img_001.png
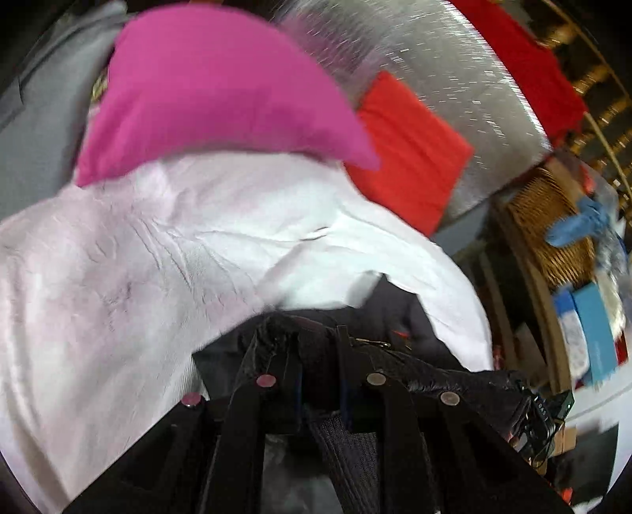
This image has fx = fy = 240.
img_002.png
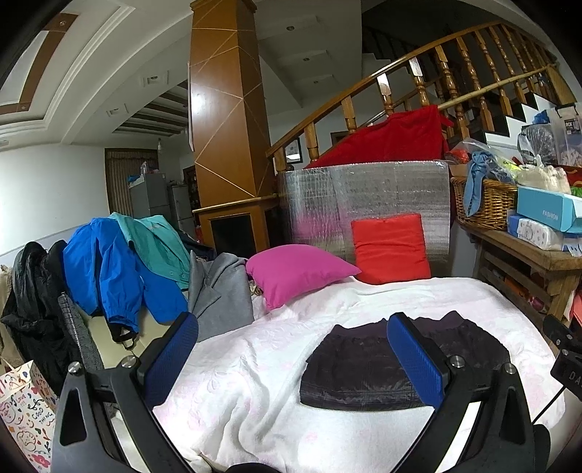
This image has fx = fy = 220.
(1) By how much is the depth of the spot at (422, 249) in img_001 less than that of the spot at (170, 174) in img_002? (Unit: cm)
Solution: 405.5 centimetres
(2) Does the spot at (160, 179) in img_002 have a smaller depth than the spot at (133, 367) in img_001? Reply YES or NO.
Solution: NO
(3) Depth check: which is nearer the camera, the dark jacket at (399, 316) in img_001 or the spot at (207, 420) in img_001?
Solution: the spot at (207, 420) in img_001
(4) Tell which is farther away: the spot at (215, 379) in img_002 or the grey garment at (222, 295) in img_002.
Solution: the grey garment at (222, 295) in img_002
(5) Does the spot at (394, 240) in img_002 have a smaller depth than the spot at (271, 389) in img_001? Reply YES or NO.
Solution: NO
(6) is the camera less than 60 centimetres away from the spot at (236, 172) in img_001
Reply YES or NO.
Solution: YES
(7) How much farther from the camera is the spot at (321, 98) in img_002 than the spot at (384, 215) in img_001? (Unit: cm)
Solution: 340.8 centimetres
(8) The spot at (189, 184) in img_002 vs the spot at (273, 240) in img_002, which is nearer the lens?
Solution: the spot at (273, 240) in img_002
